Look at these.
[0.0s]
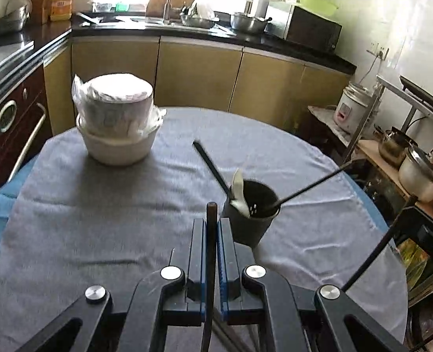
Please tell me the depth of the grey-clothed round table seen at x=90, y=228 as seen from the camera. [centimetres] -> 34.3 centimeters
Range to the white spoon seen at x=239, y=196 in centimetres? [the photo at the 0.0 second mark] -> 32.6 centimeters
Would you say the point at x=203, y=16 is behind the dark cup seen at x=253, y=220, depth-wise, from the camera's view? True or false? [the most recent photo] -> true
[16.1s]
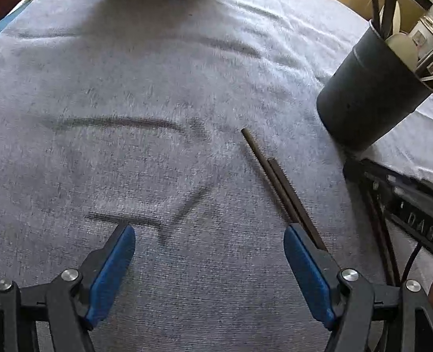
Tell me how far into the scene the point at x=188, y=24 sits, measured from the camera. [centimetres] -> 22.0 centimeters
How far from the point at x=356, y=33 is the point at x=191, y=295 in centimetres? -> 48.6 centimeters
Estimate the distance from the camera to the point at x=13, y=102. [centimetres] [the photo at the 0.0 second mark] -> 39.8 centimeters
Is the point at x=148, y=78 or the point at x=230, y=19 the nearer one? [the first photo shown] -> the point at x=148, y=78
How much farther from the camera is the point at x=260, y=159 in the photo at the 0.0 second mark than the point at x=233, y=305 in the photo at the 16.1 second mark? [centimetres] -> 45.8 centimeters
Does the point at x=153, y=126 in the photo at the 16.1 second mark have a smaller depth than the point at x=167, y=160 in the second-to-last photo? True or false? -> true
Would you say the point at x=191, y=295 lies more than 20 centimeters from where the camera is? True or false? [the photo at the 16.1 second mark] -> false
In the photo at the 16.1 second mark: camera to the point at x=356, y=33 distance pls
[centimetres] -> 34.0 centimeters
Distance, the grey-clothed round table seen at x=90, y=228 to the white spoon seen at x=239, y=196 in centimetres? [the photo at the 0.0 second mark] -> 24.0 centimeters
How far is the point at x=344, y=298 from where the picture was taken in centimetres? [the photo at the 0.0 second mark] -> 6.3 centimeters
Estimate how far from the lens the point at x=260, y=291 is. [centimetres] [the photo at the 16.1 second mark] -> 13.5 centimeters
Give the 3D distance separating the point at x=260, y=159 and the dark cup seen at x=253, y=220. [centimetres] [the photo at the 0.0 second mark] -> 30.0 centimeters
